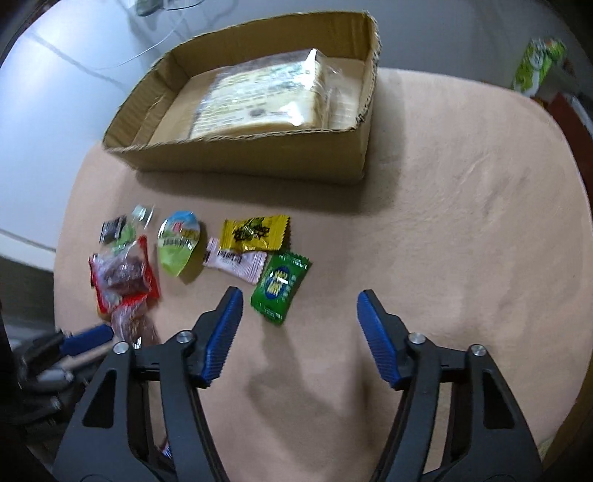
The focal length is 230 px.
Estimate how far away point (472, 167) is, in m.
0.13
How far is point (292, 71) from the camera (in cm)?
14.5
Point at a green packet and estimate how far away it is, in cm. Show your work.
Pixel: (280, 287)
Opposite edges: (263, 314), (293, 253)
Span in the image = sqrt((293 - 263)^2 + (314 - 253)^2) = 68 px
Actual span: about 4.4 cm
Depth = focal length * actual span / span in the image = 230 * 4.4 / 68 = 14.9 cm
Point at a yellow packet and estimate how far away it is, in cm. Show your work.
Pixel: (256, 231)
Opposite edges: (253, 217), (255, 251)
Span in the image = sqrt((255 - 253)^2 + (251 - 217)^2) = 34 px
Actual span: about 2.3 cm
Depth = focal length * actual span / span in the image = 230 * 2.3 / 34 = 15.6 cm
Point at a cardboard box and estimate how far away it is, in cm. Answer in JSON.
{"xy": [252, 155], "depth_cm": 12.6}
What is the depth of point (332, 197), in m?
0.15
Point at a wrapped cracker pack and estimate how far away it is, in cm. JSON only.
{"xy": [259, 100], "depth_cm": 14.2}
